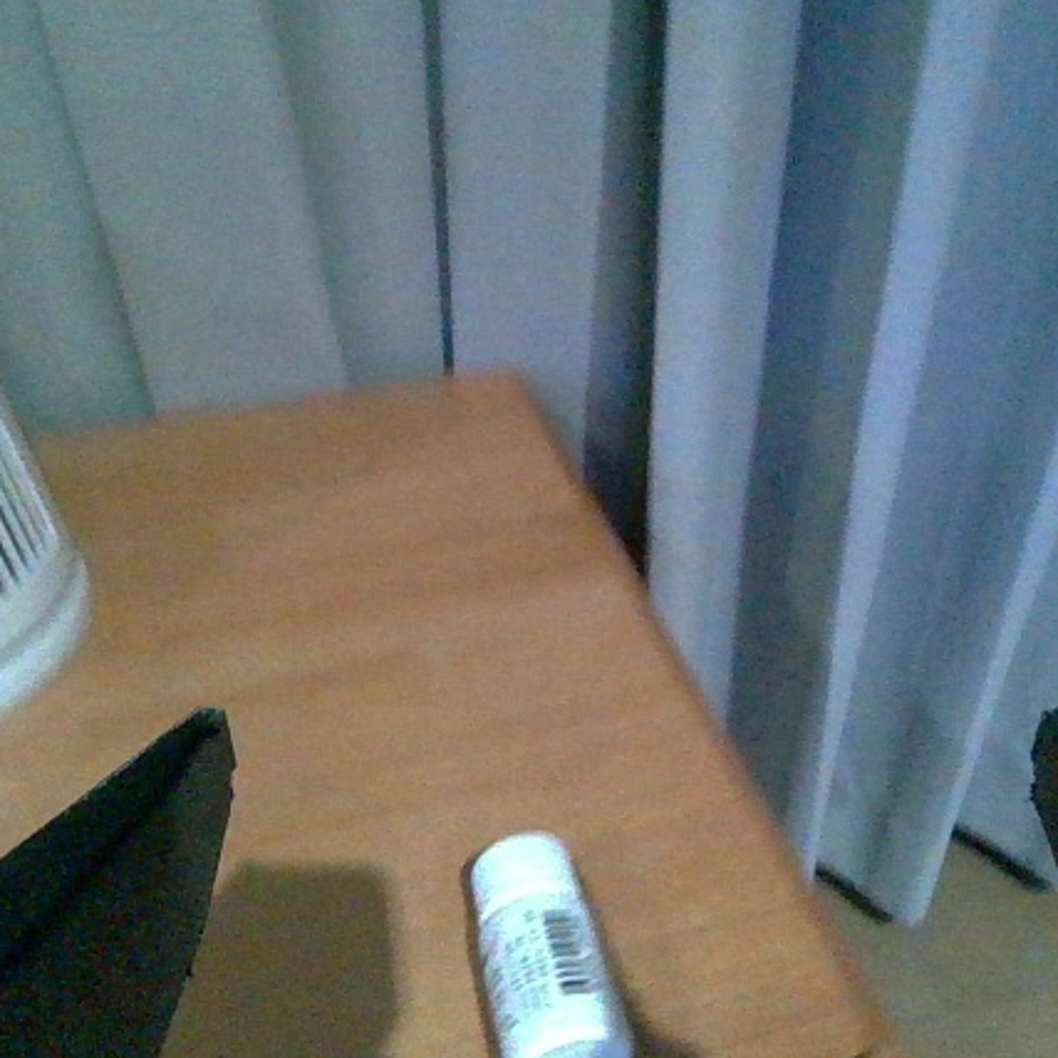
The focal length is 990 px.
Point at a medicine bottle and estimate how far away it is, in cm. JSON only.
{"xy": [551, 965], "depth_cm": 23.5}
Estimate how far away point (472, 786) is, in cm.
30.7
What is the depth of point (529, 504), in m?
0.438
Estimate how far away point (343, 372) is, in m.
0.512
